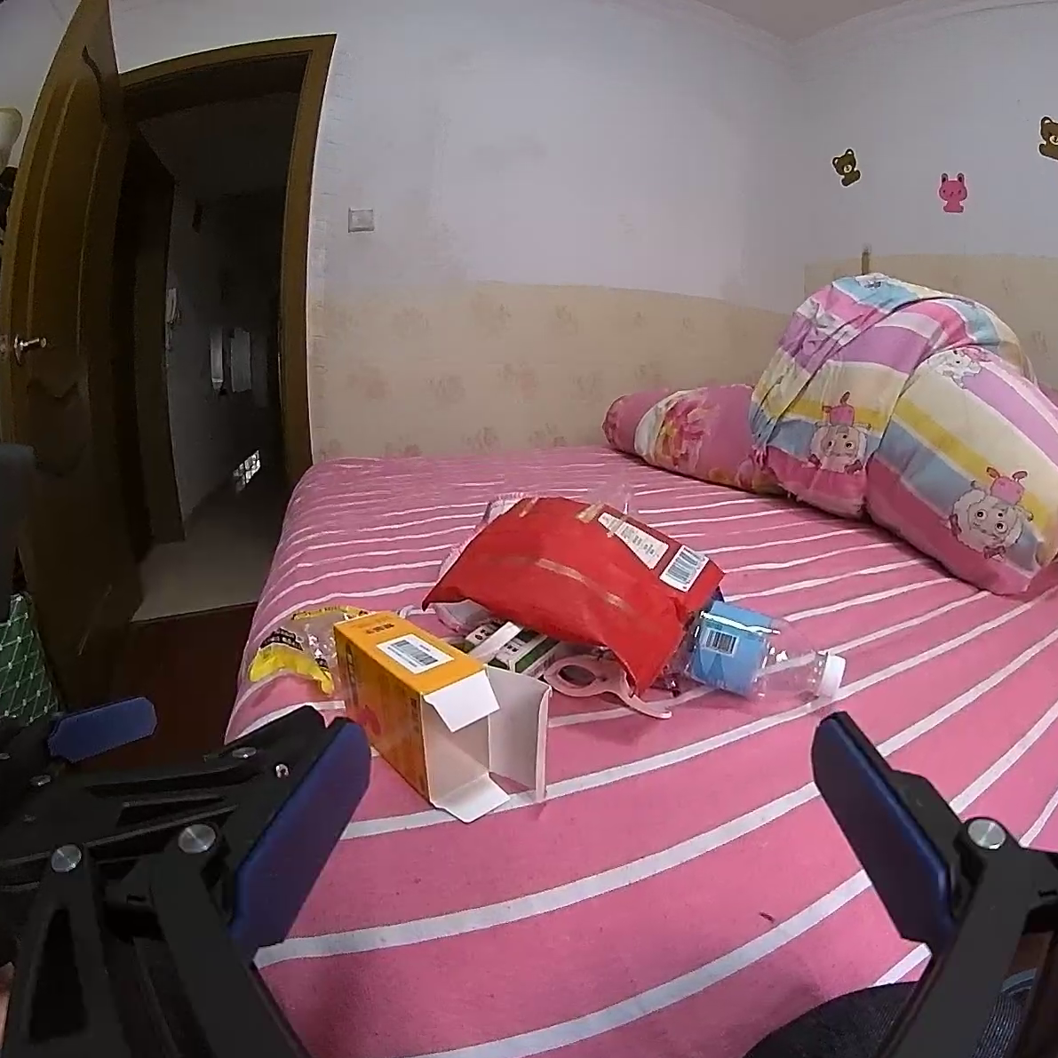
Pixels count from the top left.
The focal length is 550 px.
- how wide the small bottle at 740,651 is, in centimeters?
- about 5.9cm
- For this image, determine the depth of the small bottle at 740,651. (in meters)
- about 0.360m
